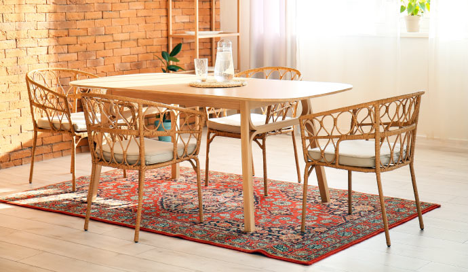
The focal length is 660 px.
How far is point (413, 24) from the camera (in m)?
5.555
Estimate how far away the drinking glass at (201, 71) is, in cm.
379.1
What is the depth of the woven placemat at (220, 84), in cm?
359.6
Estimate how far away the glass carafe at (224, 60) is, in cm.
365.6
